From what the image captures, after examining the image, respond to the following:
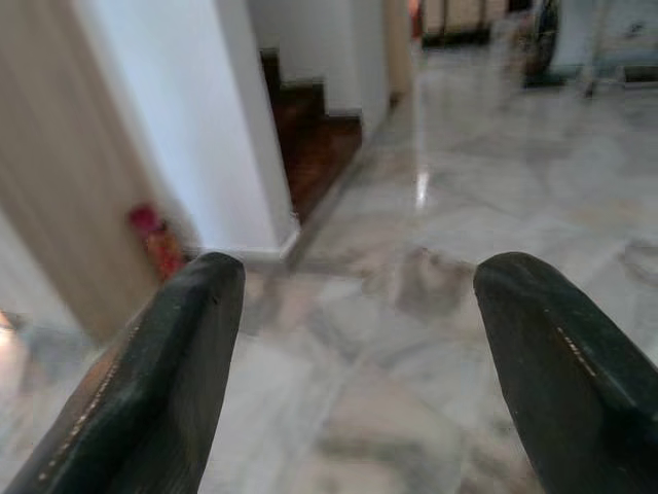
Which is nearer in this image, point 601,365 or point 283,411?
point 601,365

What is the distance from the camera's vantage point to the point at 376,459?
87.7 cm

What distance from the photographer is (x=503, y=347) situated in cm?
8.9

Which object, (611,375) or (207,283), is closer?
(611,375)

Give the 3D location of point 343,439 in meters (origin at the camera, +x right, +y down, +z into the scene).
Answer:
(0.030, 0.428, 0.916)

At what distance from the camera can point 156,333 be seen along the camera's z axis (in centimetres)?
6.5

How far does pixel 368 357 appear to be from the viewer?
1075mm

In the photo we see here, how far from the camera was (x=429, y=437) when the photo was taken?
35.34 inches

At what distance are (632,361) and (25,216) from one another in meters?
1.241

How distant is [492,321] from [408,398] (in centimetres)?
94.7

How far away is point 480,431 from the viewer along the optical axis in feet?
2.935

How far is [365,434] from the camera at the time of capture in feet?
3.016

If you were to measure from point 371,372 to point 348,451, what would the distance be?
20.2 centimetres

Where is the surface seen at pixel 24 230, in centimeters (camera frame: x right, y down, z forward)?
(-74.8, -3.9, 101.4)

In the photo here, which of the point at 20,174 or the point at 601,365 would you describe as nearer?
the point at 601,365

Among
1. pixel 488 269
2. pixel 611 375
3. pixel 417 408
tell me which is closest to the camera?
pixel 611 375

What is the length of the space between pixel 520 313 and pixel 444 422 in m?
0.942

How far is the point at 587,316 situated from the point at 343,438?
37.18 inches

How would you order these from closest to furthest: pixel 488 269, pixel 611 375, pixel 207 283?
pixel 611 375
pixel 207 283
pixel 488 269

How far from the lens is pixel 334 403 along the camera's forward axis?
3.231 feet

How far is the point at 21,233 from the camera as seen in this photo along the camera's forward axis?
3.311 ft

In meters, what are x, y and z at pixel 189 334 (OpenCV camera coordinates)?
(-0.022, 0.014, 0.066)

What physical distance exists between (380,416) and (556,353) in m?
0.954
